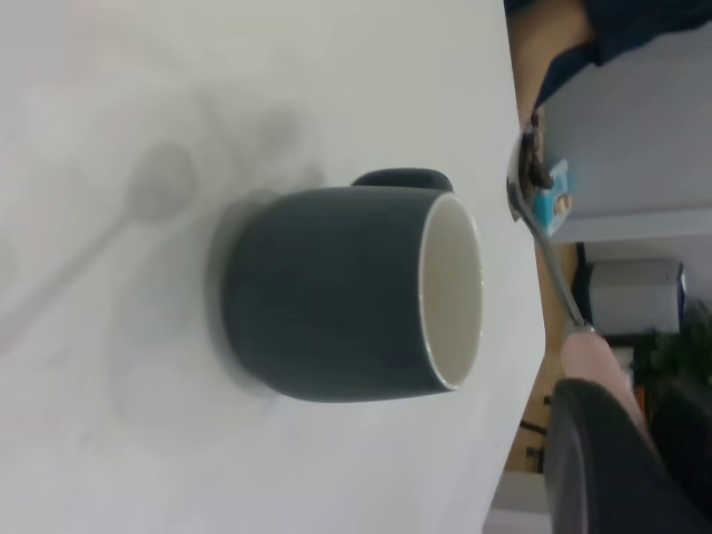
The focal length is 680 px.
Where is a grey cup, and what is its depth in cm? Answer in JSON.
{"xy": [334, 288], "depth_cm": 24.9}
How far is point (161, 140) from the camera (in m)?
0.256
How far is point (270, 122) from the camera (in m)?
0.320
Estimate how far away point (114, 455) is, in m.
0.230
